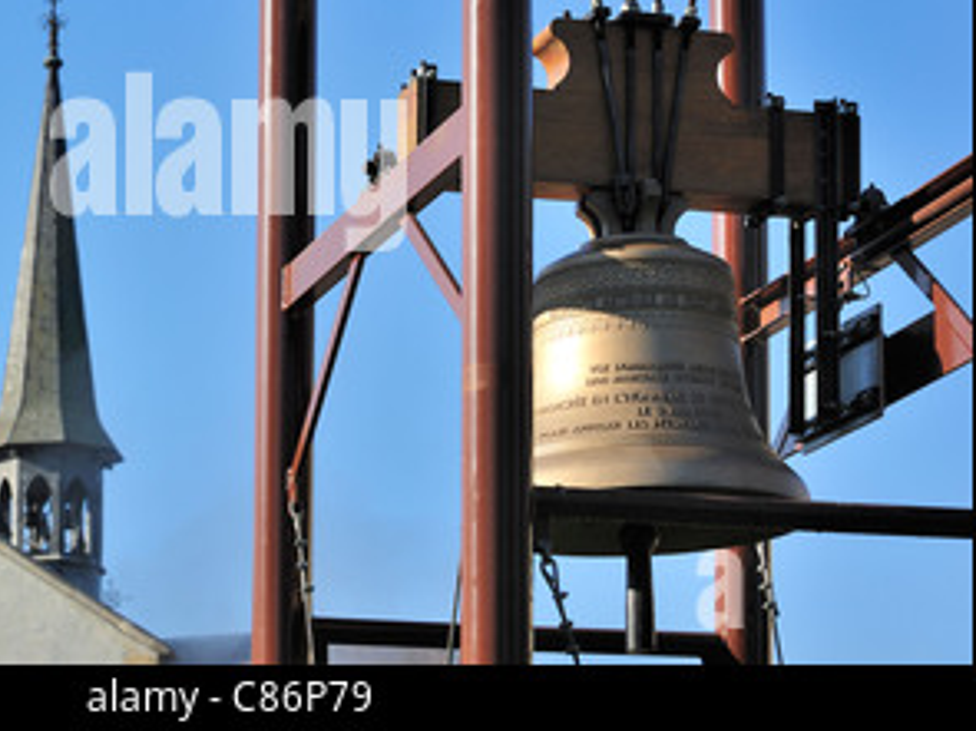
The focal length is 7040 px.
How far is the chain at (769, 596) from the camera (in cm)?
1954.7
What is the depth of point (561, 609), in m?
16.437
